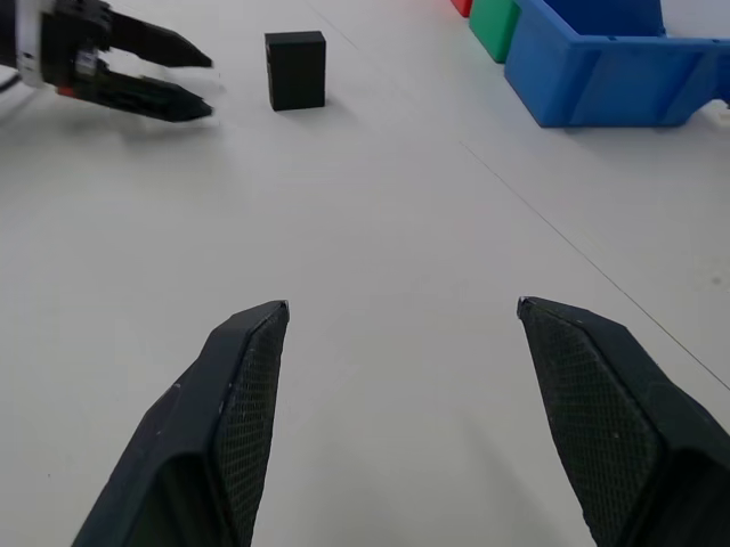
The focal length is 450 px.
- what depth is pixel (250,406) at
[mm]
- roughly 71 mm
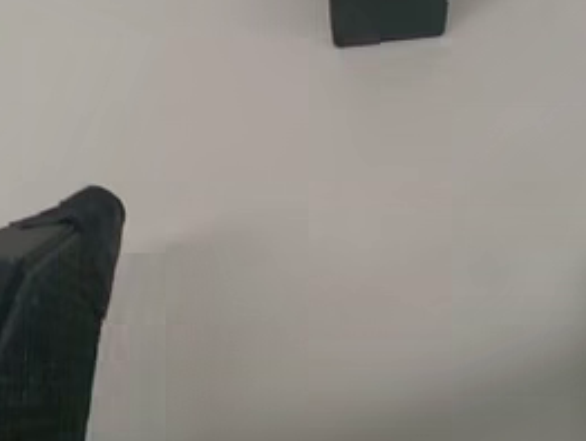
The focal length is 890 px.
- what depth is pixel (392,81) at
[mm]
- roughly 143 mm
